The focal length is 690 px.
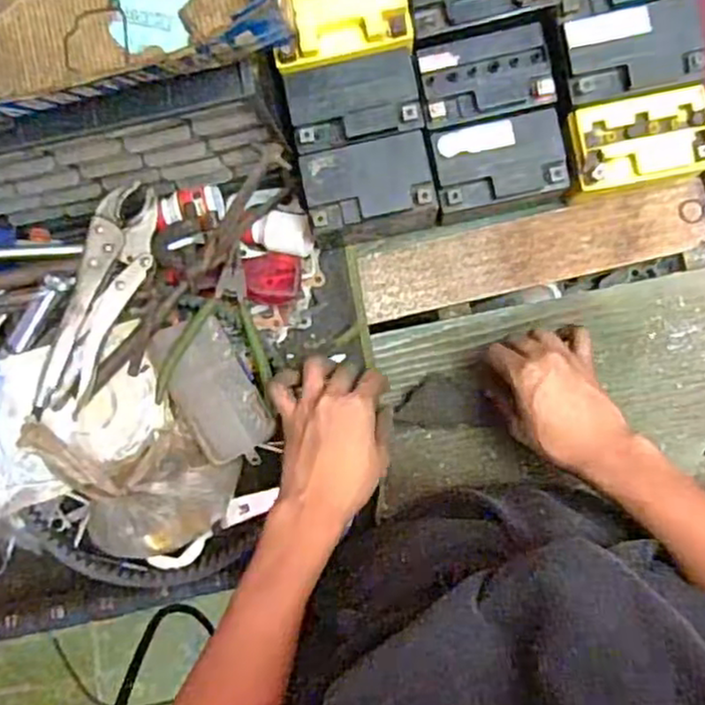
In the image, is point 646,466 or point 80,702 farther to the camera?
point 80,702

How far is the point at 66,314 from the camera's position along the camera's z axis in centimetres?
59.0

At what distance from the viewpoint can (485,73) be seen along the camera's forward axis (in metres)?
0.570

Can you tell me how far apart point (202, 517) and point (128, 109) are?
34.3 cm

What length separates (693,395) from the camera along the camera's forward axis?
2.108 ft

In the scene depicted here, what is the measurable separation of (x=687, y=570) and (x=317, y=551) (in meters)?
0.250

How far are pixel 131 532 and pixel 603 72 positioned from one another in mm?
541

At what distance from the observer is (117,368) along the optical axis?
0.608 metres

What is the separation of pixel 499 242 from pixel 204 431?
1.075ft

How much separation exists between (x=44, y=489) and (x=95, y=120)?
1.038 feet

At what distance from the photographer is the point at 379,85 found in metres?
0.571

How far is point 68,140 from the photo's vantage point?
20.46 inches

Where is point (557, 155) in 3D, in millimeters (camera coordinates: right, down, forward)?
(174, -169, 581)

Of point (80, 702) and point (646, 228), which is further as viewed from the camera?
point (80, 702)

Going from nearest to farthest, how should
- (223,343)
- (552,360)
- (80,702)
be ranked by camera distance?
1. (552,360)
2. (223,343)
3. (80,702)

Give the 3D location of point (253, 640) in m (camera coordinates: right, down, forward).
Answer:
(-0.066, 0.190, 0.469)

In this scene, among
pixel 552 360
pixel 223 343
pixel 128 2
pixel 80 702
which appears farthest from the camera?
pixel 80 702

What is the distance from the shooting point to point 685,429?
0.641m

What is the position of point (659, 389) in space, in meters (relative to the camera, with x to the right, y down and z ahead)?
(0.284, 0.033, 0.643)

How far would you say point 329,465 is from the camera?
1.739ft

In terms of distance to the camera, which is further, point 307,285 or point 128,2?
point 307,285

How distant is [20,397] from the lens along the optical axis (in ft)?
1.952

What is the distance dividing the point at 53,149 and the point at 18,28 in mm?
86
